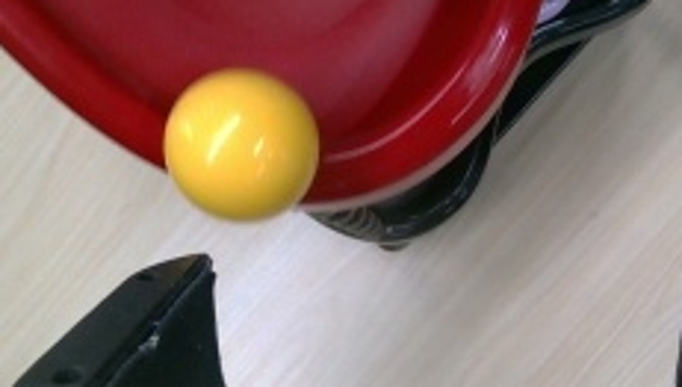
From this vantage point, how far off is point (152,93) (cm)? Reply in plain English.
Seen from the camera, point (152,93) lies at a depth of 15.0 centimeters.
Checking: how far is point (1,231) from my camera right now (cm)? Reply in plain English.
In this image, the depth of point (1,231) is roughly 51.6 centimeters.
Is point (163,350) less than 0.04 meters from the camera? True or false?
false
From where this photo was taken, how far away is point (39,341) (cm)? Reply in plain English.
In this image, the depth of point (39,341) is roughly 50.2 centimeters.
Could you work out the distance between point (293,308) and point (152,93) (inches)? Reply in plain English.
The 3D distance between point (293,308) and point (152,93) comes to 13.4 inches.
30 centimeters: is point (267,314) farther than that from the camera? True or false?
true
